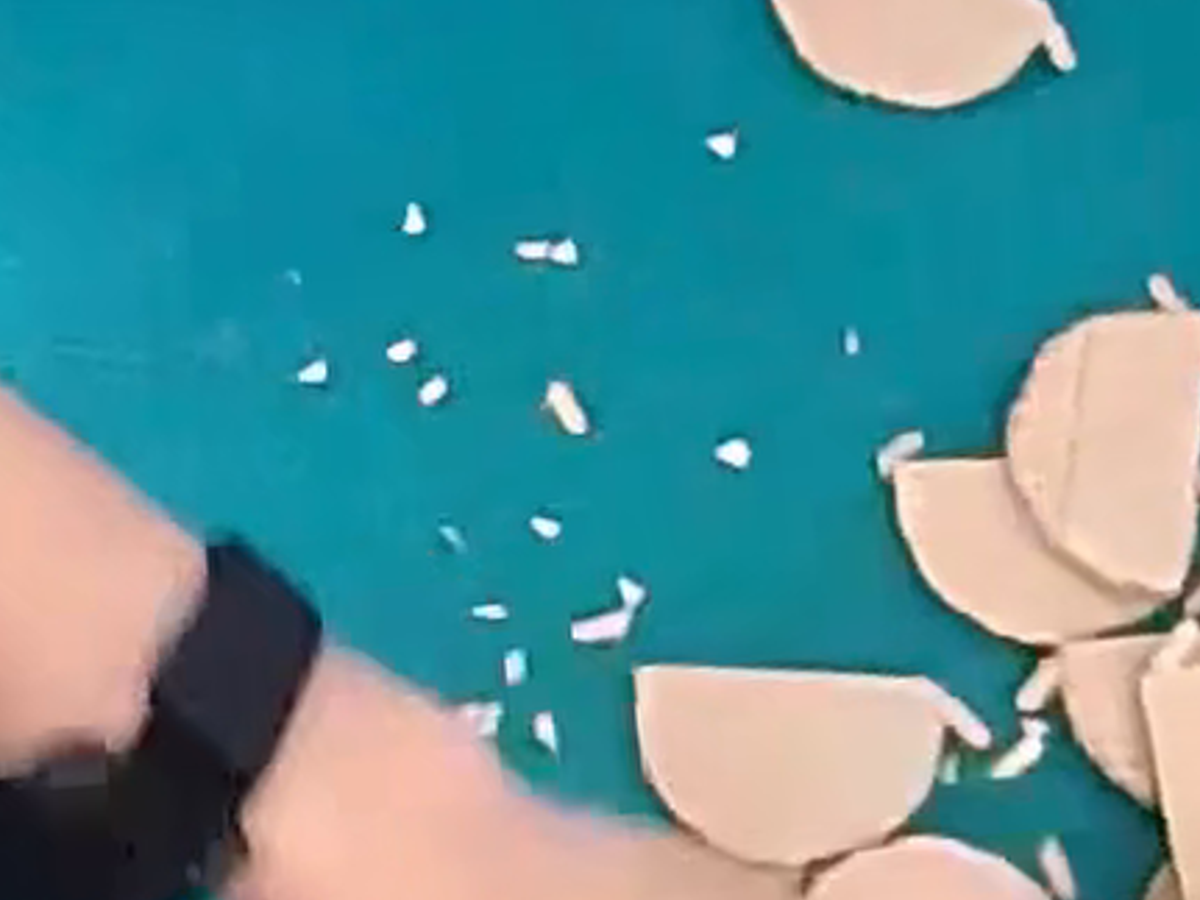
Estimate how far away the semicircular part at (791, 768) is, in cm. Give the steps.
Endpoints: (635, 726), (946, 738)
Real size ≈ 7.2 cm
Size in the image = √((946 - 635)² + (738 - 726)²) = 311 px
Focal length ≈ 2100 px
Depth = focal length · real size / size in the image = 2100 · 7.2 / 311 = 48.6 cm
